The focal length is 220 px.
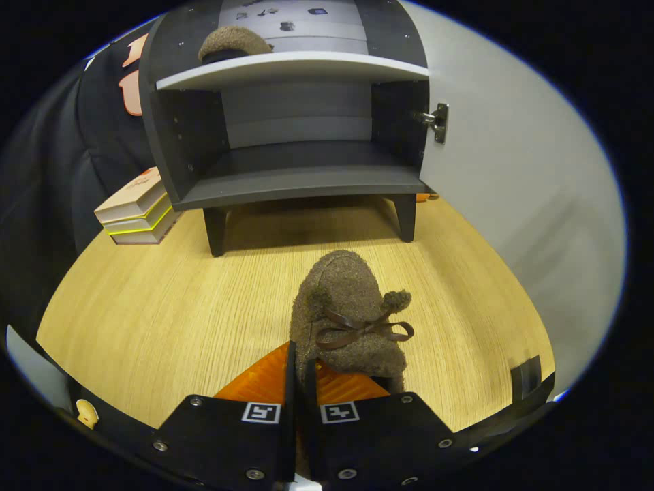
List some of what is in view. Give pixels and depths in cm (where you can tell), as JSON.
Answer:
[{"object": "cabinet door", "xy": [511, 184]}, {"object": "brown fuzzy shoe", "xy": [349, 309]}, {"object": "shoe cabinet", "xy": [293, 177], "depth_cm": 27.0}]

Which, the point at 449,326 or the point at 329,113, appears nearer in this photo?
the point at 449,326

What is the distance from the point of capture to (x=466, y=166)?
174mm

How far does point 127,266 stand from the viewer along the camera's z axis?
296mm

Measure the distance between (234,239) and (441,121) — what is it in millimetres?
365

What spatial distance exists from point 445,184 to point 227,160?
1.148ft

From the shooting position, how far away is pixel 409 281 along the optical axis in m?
0.277

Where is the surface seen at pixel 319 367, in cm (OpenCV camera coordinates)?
(-0.2, 7.6, 10.6)

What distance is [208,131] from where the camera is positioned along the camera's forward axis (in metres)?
0.299

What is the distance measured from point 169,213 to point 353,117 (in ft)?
1.489

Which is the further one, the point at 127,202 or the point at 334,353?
the point at 127,202

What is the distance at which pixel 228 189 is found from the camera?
250 millimetres

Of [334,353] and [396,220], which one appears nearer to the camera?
[334,353]

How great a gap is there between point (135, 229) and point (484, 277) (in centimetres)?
62.6

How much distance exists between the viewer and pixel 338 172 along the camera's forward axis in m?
0.281

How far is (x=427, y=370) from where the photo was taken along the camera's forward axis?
0.177 meters

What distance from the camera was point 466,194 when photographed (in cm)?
18.1

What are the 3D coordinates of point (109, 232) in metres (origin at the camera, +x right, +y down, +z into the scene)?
(-0.481, -0.041, 0.320)
